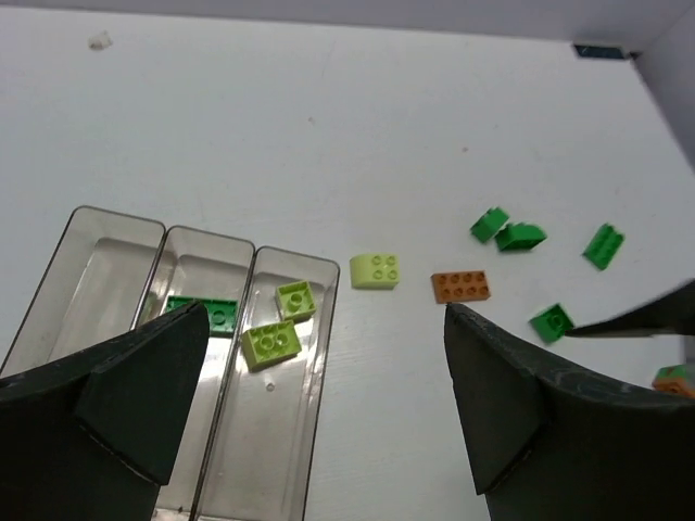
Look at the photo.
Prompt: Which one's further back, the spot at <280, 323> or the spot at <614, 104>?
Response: spot at <614, 104>

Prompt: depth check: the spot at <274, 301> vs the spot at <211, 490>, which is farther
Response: spot at <274, 301>

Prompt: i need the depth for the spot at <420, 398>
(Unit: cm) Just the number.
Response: 42.4

